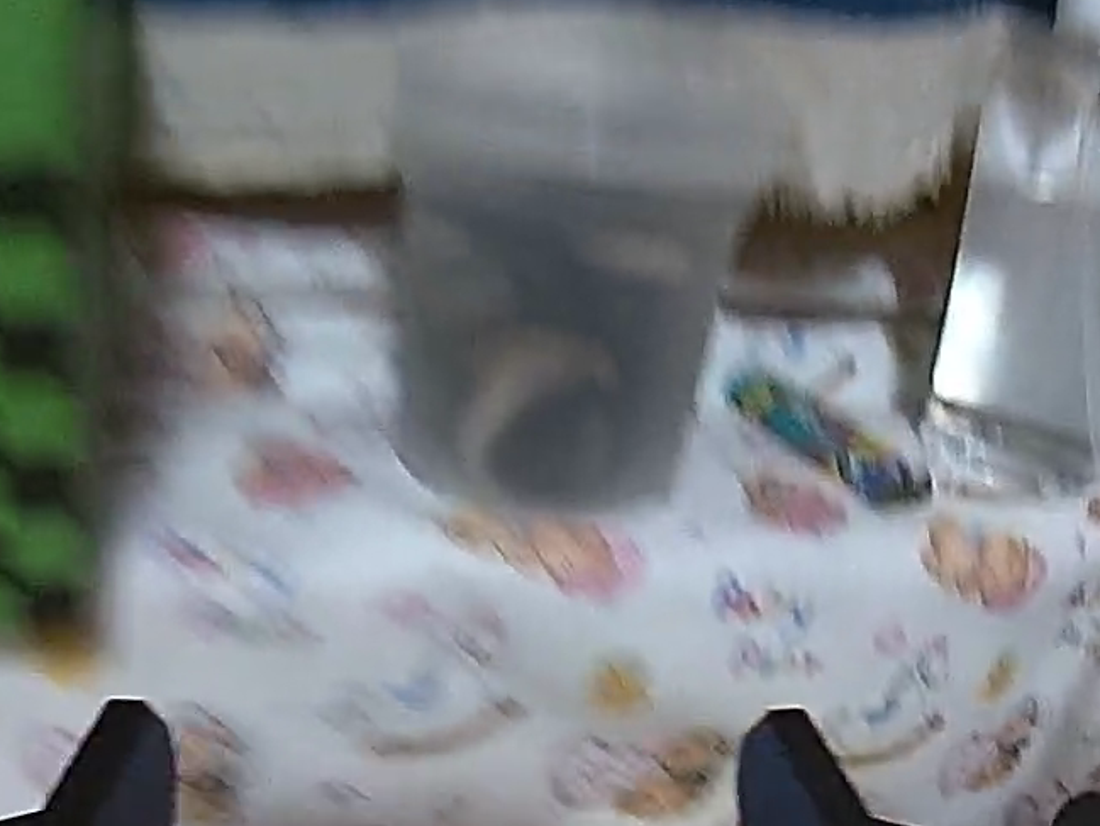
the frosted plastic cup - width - 7.7 centimeters
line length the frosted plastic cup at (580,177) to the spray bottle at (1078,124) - 18.7 centimeters
